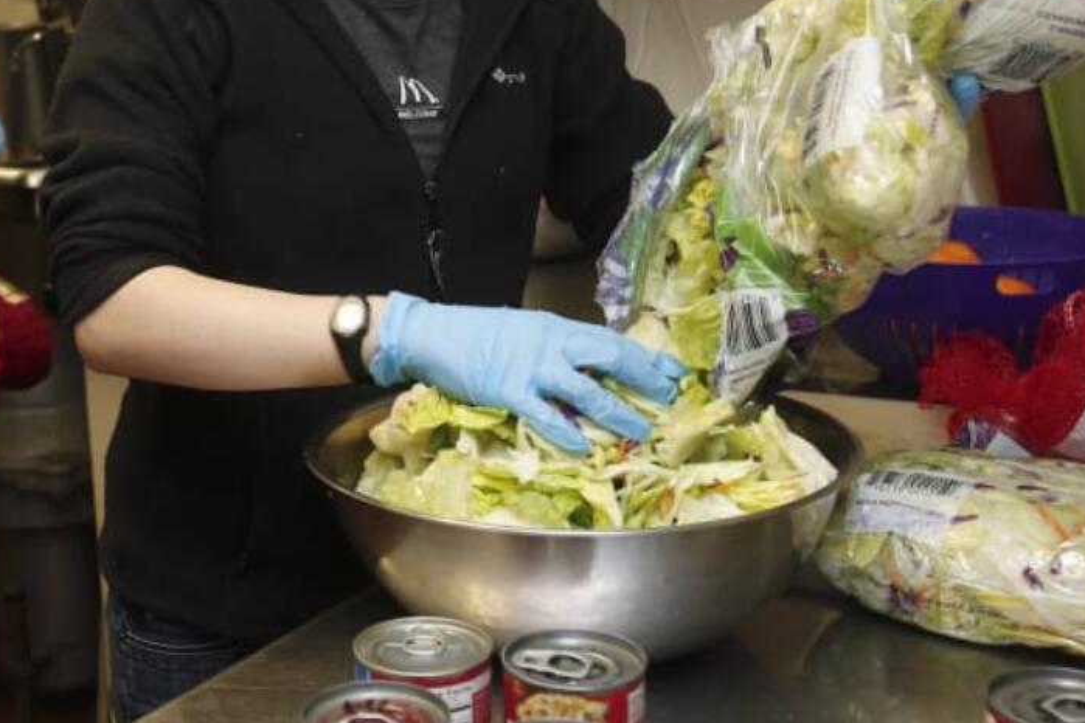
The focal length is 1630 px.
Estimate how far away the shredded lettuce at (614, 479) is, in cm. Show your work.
Opposite edges: (356, 479), (837, 473)
Actual span ~ 28.7 cm
Apparent span = sqrt((837 - 356)**2 + (479 - 473)**2) = 481 px
Depth = focal length * actual span / apparent span = 1630 * 28.7 / 481 = 97.3 cm
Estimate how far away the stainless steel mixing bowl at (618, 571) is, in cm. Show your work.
Opposite edges: (308, 464), (859, 460)
Actual span ~ 30.5 cm
Apparent span = sqrt((859 - 308)**2 + (464 - 460)**2) = 551 px
Depth = focal length * actual span / apparent span = 1630 * 30.5 / 551 = 90.2 cm
